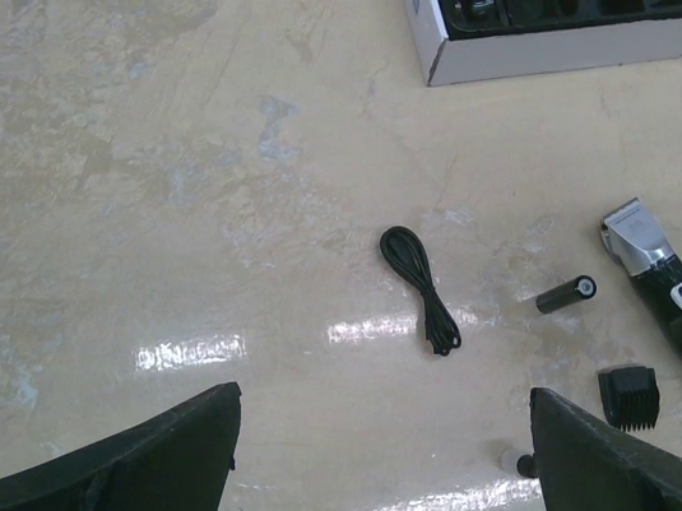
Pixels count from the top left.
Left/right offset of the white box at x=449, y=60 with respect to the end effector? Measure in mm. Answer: right by 42
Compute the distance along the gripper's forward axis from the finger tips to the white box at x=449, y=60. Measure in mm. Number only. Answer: 342
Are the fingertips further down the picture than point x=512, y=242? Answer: yes
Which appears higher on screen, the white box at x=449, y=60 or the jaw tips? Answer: the white box at x=449, y=60
